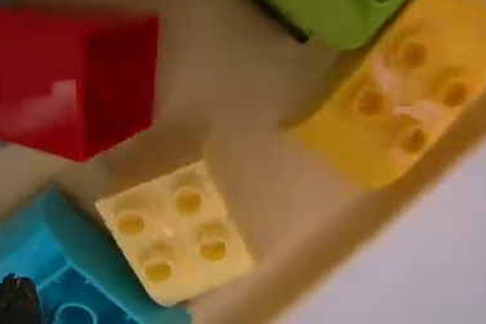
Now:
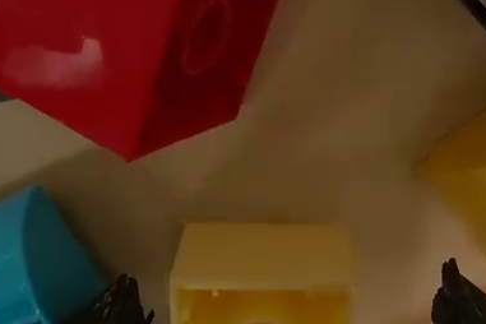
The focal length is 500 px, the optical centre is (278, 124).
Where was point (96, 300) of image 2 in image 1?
on the gripper
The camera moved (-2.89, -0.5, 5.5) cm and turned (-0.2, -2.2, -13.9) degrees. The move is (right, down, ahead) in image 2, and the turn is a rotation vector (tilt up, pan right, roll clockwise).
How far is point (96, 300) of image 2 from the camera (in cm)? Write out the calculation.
In image 1: it moves with the camera, so can't triangulate
Depth ≈ 8.2 cm
